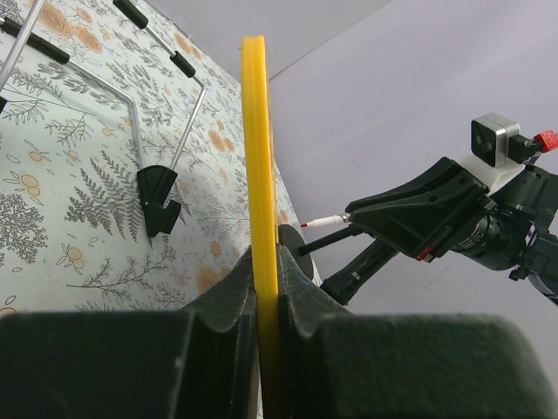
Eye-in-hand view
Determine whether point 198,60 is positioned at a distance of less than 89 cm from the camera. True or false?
true
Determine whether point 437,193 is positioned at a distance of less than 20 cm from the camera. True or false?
false
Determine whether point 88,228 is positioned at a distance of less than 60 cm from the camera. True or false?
true
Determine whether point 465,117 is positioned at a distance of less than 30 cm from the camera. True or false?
false
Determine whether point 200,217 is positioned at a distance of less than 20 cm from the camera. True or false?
false
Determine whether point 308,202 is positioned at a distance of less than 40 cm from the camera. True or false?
false
